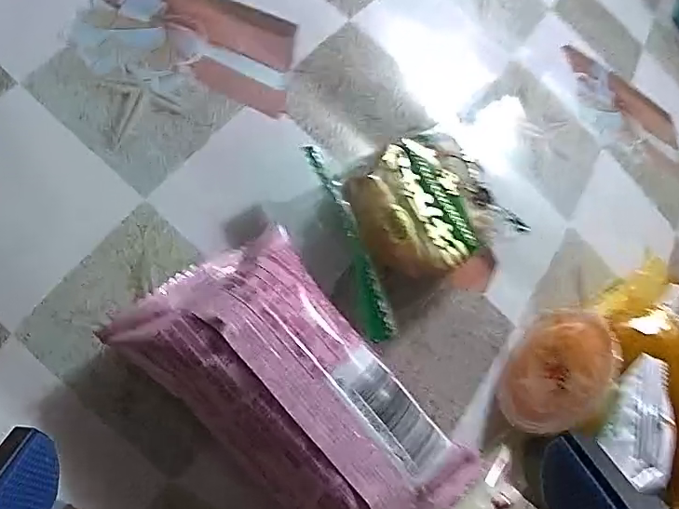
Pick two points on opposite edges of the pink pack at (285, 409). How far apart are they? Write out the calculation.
Actual span: about 4.7 cm
Endpoints: (233, 455), (364, 342)
Apparent span = sqrt((364 - 233)^2 + (455 - 342)^2) = 173 px
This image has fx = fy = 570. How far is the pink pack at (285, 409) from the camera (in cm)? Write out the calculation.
Distance from the camera = focal length * actual span / apparent span = 570 * 4.7 / 173 = 15.5 cm
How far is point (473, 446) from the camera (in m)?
0.195
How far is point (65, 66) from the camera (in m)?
0.189
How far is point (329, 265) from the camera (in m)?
0.198
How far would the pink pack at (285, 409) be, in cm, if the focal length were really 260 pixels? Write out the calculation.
Distance from the camera = focal length * actual span / apparent span = 260 * 4.7 / 173 = 7.1 cm
